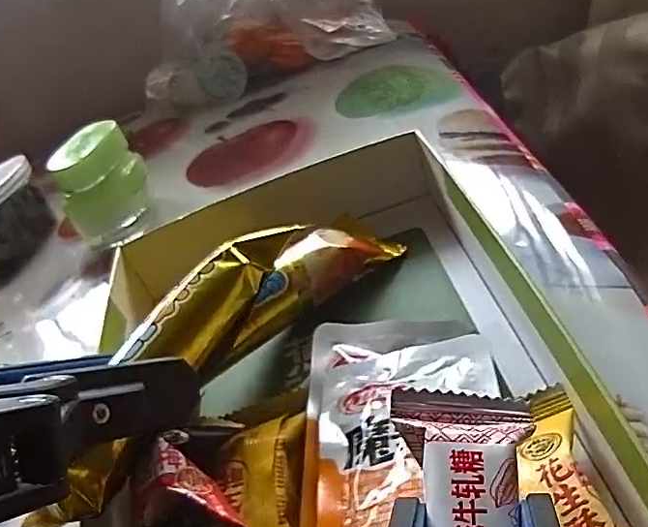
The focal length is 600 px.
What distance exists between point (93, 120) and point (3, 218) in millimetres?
275

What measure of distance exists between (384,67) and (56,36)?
392 mm

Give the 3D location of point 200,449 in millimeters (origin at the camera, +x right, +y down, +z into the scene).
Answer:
(-38, 53, 167)

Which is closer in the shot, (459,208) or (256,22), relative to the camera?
(459,208)

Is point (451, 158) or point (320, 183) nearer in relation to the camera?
point (320, 183)

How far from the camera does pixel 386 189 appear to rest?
27.4cm

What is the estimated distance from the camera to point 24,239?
0.411m

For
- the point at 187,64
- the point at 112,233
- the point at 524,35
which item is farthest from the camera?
the point at 524,35

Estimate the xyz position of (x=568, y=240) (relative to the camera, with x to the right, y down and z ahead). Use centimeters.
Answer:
(9.9, -1.1, 22.9)

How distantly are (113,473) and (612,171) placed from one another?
19.88 inches

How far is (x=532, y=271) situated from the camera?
0.222 meters

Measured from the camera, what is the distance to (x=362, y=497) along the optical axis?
144 mm

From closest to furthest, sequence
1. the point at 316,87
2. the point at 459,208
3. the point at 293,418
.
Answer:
the point at 293,418 < the point at 459,208 < the point at 316,87

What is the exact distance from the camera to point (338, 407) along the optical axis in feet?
0.581

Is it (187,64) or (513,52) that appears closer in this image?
(187,64)

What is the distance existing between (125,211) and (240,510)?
0.827 feet

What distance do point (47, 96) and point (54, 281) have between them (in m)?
0.361

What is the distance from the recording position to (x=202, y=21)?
48.0 centimetres

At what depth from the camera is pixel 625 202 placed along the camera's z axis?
504 millimetres

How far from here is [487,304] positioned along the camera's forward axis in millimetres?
209

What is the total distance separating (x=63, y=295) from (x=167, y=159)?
15.3 centimetres

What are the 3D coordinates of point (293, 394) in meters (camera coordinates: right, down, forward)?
(-0.010, 0.041, 0.188)

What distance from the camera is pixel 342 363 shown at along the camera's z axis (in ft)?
0.643
